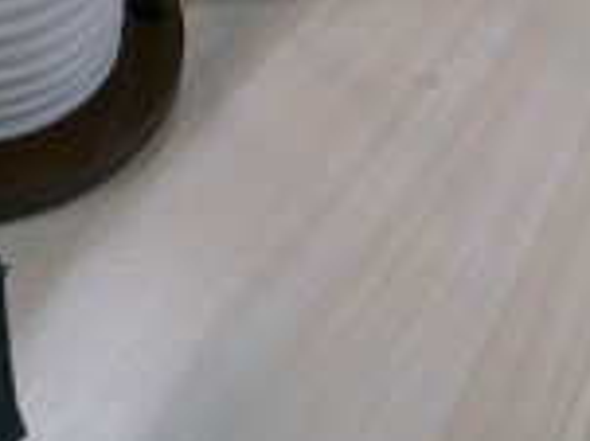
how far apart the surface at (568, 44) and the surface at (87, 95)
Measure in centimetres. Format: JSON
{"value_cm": 14.3}
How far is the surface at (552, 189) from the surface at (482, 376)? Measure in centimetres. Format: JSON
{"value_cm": 6.0}
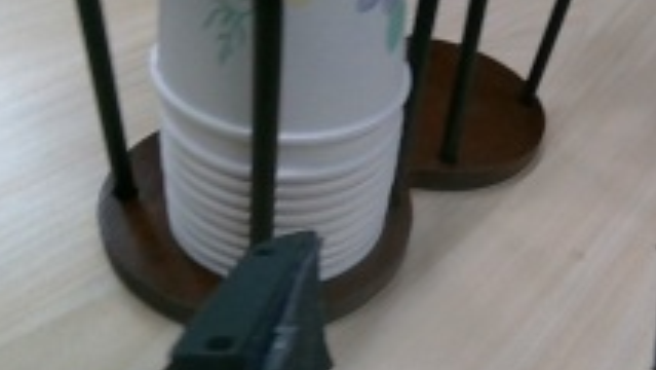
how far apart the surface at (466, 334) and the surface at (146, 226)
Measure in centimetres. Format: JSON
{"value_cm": 11.1}
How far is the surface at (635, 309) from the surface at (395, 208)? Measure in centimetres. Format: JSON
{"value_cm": 9.6}
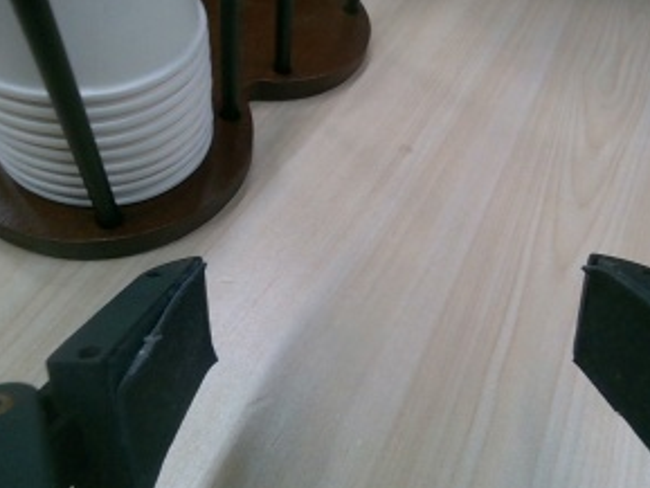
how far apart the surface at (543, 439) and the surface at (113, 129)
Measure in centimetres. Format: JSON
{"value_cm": 15.9}
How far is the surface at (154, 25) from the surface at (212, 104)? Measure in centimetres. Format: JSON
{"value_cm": 6.8}
